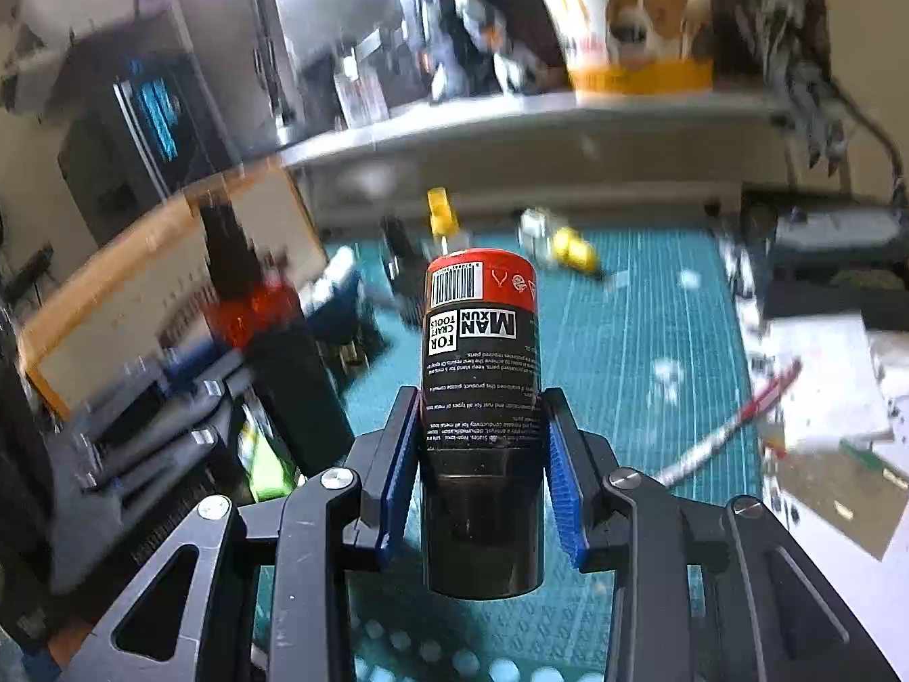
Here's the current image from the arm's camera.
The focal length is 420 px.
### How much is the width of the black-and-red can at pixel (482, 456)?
I'd estimate 0.030m.

